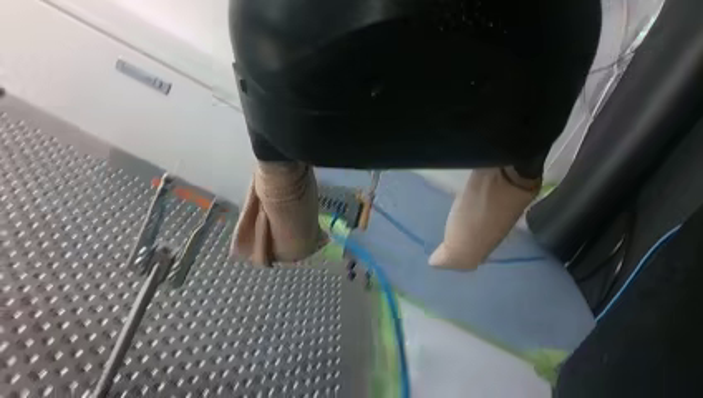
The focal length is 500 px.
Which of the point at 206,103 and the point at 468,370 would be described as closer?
the point at 468,370

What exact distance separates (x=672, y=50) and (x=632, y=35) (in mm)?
199

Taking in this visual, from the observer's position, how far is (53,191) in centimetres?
50.5

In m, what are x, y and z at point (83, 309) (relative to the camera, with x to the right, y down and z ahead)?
(-0.209, 0.072, 0.386)

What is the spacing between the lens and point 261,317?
496mm

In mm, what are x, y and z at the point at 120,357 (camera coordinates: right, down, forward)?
(-145, 87, 310)

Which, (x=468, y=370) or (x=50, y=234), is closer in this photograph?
(x=50, y=234)

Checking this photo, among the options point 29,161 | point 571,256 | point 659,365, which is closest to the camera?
point 29,161

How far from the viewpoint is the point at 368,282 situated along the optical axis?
0.699 meters

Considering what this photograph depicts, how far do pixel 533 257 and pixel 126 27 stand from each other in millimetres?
1027

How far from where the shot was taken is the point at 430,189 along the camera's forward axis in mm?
1301

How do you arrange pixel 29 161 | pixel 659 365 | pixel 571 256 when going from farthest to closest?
pixel 571 256, pixel 659 365, pixel 29 161

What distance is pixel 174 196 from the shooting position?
62.5 centimetres

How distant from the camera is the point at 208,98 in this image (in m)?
1.089

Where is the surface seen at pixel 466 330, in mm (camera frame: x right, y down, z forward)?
(161, 171, 741)

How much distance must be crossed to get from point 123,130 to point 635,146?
1.035 m

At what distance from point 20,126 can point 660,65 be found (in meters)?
1.149

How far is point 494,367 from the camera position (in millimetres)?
683

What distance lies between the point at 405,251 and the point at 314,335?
39.8 cm

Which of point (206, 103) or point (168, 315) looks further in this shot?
point (206, 103)

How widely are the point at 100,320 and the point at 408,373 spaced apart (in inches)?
12.28

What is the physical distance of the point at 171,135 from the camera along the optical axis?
3.322 feet

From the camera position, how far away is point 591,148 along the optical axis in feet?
3.873
